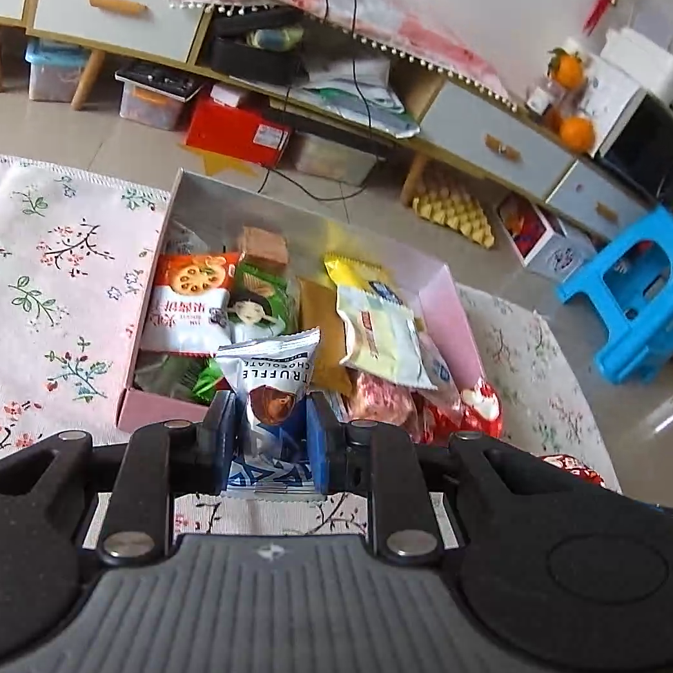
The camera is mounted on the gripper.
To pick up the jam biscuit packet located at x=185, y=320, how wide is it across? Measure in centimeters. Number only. 4.4
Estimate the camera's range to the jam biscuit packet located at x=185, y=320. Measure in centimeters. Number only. 25.9
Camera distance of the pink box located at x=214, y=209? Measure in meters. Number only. 0.372
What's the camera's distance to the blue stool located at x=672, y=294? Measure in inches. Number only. 37.6
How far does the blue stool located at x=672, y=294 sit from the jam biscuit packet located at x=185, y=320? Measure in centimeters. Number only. 133.1
